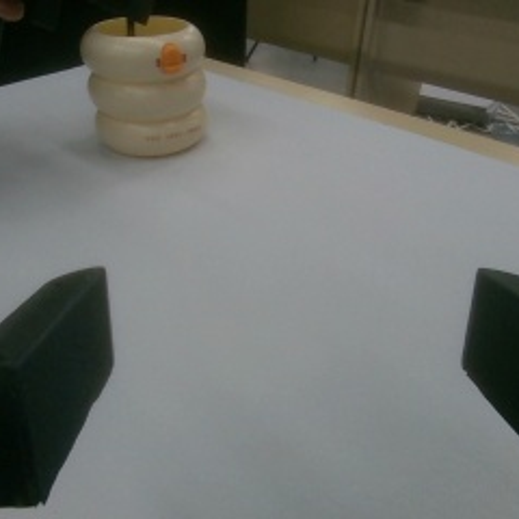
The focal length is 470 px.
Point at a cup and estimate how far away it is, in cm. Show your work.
Position in the image: (148, 81)
Edge pixels: (90, 87), (205, 84)
Span in the image = √((205 − 90)² + (87 − 84)²) = 115 px
True span ≈ 9.6 cm
Depth = focal length × true span ÷ span in the image = 470 × 9.6 ÷ 115 = 39.2 cm
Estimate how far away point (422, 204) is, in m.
0.36
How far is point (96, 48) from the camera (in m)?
0.37
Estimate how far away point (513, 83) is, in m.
1.46
